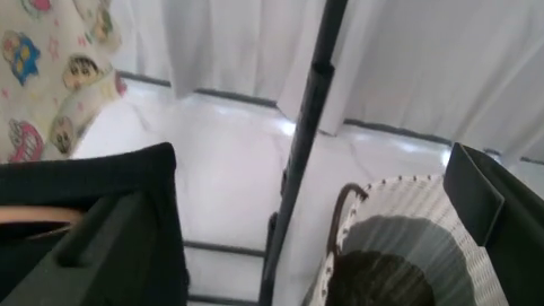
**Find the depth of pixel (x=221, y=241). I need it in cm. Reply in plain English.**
Pixel (x=221, y=241) appears at a camera distance of 104.3 cm.

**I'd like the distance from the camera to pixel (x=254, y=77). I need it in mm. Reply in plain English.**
The distance between the lens and pixel (x=254, y=77) is 1294 mm.

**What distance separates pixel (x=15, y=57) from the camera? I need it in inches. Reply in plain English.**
Pixel (x=15, y=57) appears at a camera distance of 14.9 in.

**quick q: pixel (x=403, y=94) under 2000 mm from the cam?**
Yes

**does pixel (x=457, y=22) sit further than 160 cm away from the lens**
No

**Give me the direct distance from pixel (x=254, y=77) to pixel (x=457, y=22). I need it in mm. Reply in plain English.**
The real-world distance between pixel (x=254, y=77) and pixel (x=457, y=22) is approximately 653 mm.

